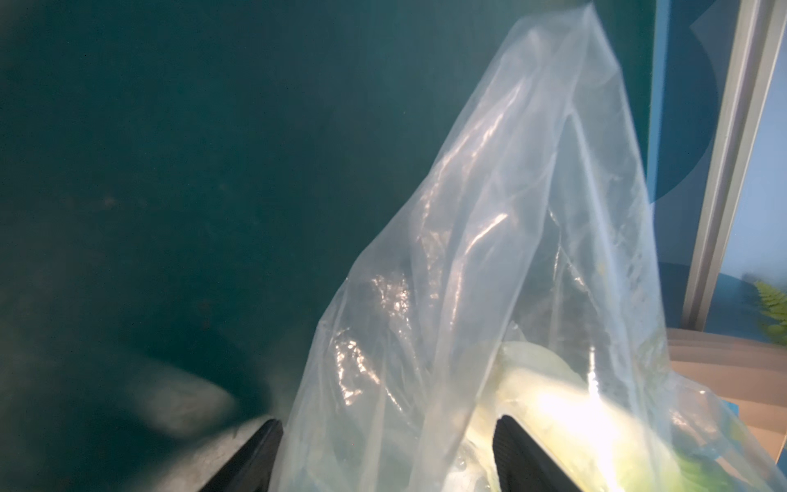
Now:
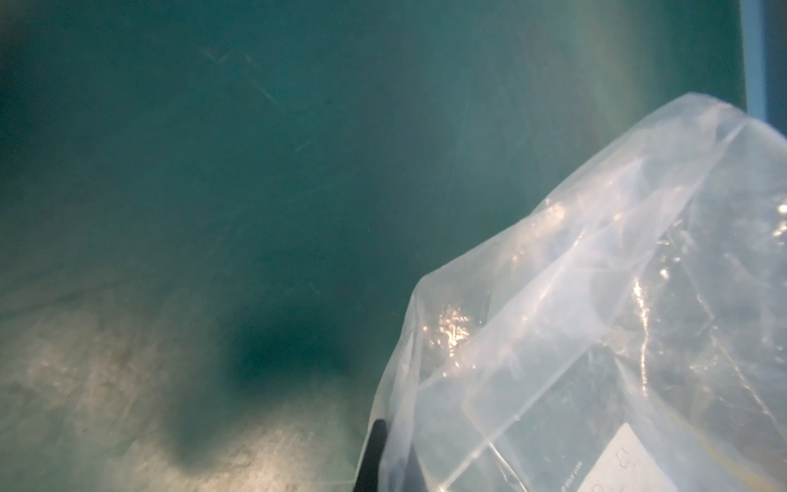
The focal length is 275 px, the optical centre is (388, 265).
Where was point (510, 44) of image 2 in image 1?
out of view
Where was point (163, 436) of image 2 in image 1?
out of view
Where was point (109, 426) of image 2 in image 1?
out of view
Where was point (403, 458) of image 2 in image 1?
moved
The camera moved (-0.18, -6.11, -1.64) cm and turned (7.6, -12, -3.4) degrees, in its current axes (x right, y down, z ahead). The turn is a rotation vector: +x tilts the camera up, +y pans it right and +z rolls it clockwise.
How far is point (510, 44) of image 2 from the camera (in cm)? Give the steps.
Match in image 1: out of view, so can't triangulate
Depth by eye ≈ 13.3 cm
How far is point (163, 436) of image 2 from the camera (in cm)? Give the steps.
Match in image 1: out of view, so can't triangulate
Depth by eye ≈ 8.7 cm
